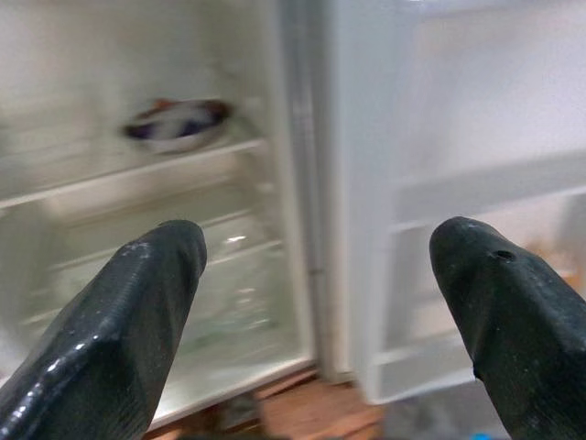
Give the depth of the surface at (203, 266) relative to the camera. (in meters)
0.105 meters
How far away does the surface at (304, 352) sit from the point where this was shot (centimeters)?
70.6 centimeters
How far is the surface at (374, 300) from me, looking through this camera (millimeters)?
460 millimeters
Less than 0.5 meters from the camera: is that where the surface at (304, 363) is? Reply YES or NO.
NO
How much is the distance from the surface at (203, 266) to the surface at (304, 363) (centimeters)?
66.6 centimeters
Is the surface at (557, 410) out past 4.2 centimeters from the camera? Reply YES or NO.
YES
